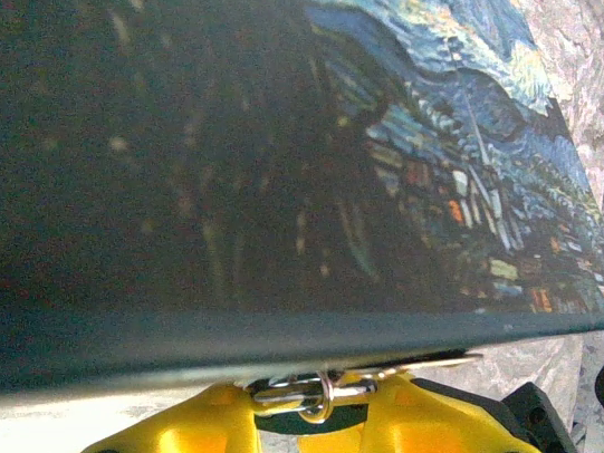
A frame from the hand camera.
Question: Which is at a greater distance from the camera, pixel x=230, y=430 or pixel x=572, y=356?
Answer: Pixel x=572, y=356

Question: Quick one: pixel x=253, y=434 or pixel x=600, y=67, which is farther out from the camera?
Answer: Pixel x=600, y=67

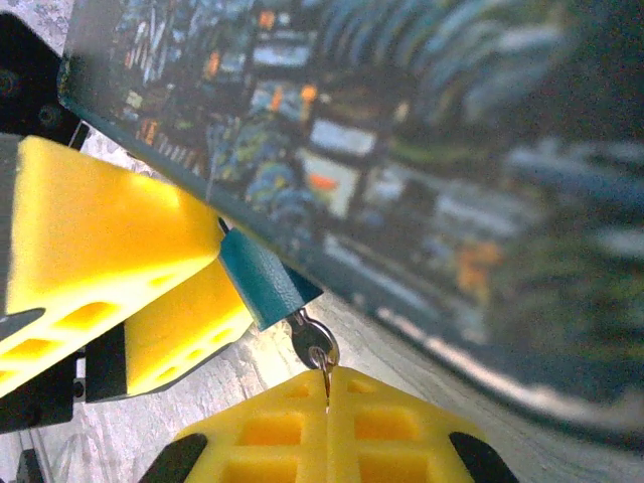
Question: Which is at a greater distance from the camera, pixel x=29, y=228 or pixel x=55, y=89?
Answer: Pixel x=55, y=89

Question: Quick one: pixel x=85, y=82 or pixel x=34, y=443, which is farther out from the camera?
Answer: Pixel x=34, y=443

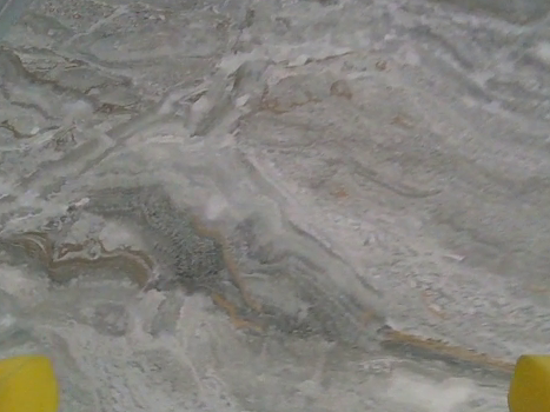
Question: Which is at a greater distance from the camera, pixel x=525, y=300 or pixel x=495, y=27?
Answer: Pixel x=495, y=27

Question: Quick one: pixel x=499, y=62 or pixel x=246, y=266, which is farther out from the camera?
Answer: Pixel x=499, y=62

